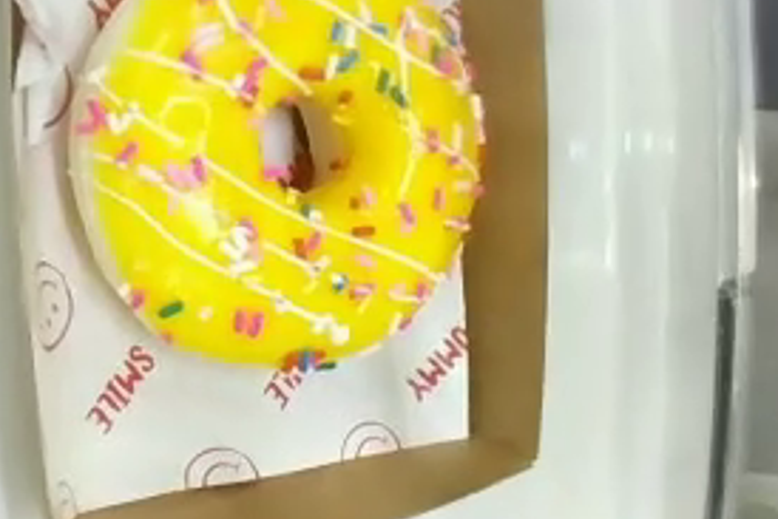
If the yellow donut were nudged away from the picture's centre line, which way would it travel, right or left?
left
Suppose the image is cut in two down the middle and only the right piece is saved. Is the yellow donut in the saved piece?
no
